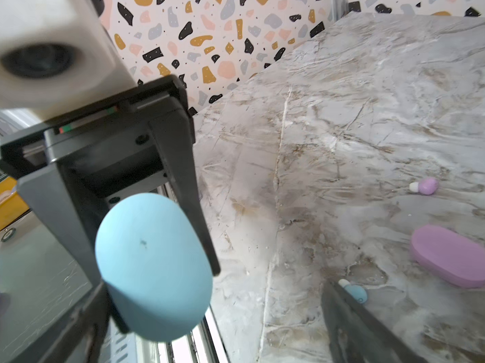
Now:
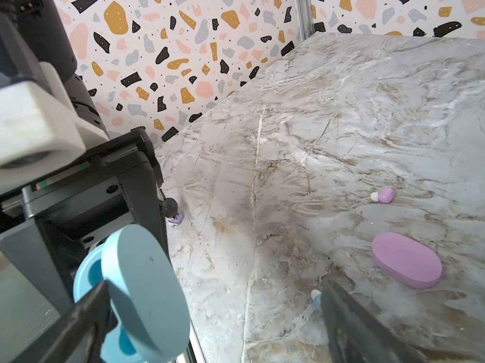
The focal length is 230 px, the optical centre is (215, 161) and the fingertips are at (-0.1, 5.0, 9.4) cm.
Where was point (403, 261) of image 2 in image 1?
[447, 257]
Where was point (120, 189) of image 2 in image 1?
[151, 138]
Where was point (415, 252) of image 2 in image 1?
[462, 249]
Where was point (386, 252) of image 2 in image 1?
[428, 246]
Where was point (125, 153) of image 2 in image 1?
[156, 101]
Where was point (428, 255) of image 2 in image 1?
[476, 253]
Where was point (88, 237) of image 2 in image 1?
[114, 197]
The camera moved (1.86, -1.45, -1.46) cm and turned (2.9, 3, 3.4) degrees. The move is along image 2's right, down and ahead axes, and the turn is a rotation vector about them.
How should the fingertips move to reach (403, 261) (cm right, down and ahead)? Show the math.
In image 1: (447, 257)
Lens distortion: small
With the camera's turn undone = (447, 257) rotated by (-2.9, -3, -3.4) degrees = (434, 252)
Disparity in x = 434 - 403 = 31 px
Pixels from centre = 434 - 215 = 219 px
Depth = (focal length · move right - pixels from centre · move ahead) / disparity = (230 · 1.86 - 219 · (-1.46)) / 31 = (427.8 - (-319.74)) / 31 = 747.54 / 31 = 24.1 cm
Right of the camera ≈ 19.8 cm
Down from the camera ≈ 9.8 cm
From the fingertips = (right, down, depth) - fingertips = (19.8, 9.8, 24.1) - (-0.1, 5.0, 9.4) = (19.9, 4.8, 14.7) cm
Is that point where the fingertips would close? no
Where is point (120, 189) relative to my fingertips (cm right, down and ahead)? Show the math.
In image 1: (151, 138)
Lens distortion: small, but non-square pixels can throw off triangulation
Depth by eye ≈ 14.0 cm
Right of the camera = (x - centre x) · depth / focal length = (120 - 215) · 14.0 / 230 = -5.8 cm
Down from the camera = (y - centre y) · depth / focal length = (189 - 161) · 14.0 / 230 = 1.7 cm
From the fingertips = (right, down, depth) - fingertips = (-5.8, 1.7, 14.0) - (-0.1, 5.0, 9.4) = (-5.7, -3.3, 4.6) cm
Is that point where the fingertips would close? no
